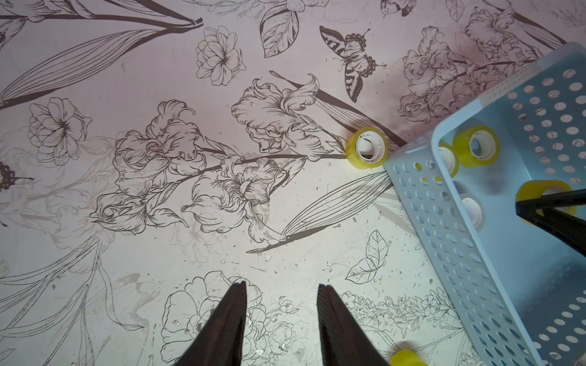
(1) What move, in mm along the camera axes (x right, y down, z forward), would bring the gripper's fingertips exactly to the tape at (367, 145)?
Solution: (104, -90, 160)
